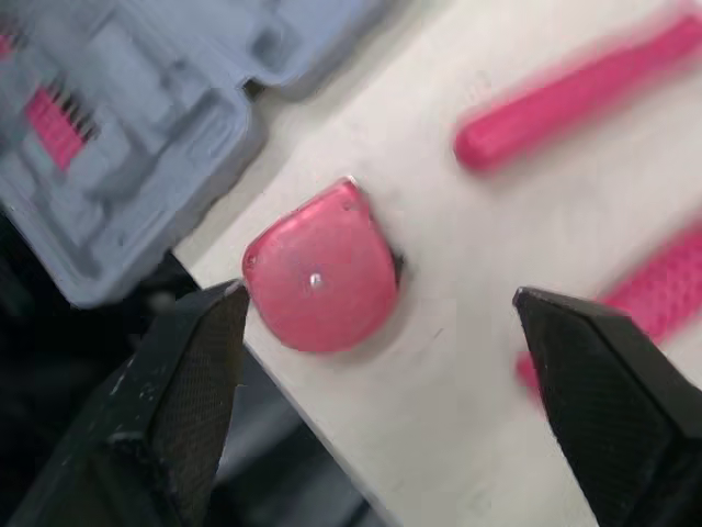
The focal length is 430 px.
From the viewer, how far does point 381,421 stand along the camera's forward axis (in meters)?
0.167

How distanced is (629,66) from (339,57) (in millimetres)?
106

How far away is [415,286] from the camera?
0.168m

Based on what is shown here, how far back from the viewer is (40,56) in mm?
218

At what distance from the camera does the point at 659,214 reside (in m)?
0.146

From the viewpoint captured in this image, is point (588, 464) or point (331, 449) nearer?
point (588, 464)

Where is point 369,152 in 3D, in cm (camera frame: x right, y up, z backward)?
(0.7, 4.7, -17.7)

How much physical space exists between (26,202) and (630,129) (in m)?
0.263

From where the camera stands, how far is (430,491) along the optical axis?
0.160 m

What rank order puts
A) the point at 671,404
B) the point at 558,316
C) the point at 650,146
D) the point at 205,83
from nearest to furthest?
the point at 671,404 → the point at 558,316 → the point at 650,146 → the point at 205,83

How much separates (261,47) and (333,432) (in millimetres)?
161

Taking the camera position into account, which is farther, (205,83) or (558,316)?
(205,83)

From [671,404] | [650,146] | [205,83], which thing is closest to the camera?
[671,404]

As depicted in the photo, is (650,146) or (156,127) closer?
(650,146)

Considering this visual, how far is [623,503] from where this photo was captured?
62 mm

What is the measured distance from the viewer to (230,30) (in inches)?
7.19

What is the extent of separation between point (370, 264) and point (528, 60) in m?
0.098

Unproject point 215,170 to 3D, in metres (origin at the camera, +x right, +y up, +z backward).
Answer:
(-0.056, 0.038, -0.174)

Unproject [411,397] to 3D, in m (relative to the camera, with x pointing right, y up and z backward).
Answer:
(0.023, -0.051, -0.165)

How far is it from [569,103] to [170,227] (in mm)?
160

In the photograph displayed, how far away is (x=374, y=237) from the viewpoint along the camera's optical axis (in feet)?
0.523

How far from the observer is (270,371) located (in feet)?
0.594
